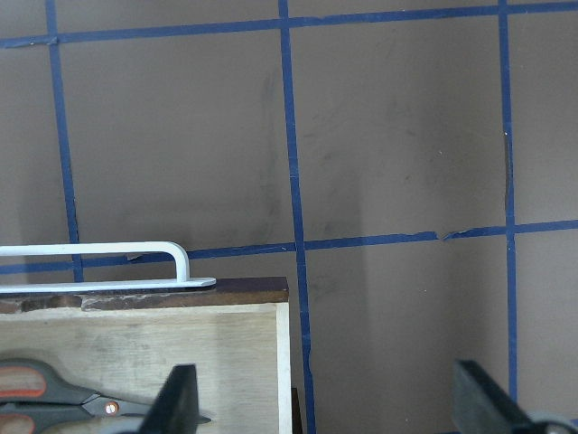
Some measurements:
**Question:** To get the tool pointing straight at the scissors located at (54, 398), which way do I go and by how much? Tell me briefly.
**Answer:** 0.204 m left and 0.104 m down, then it's aligned.

**Question:** How far past the fingertips, in the pointing direction, is the scissors located at (54, 398)? Tell me briefly.
**Answer:** It's 0.169 m.

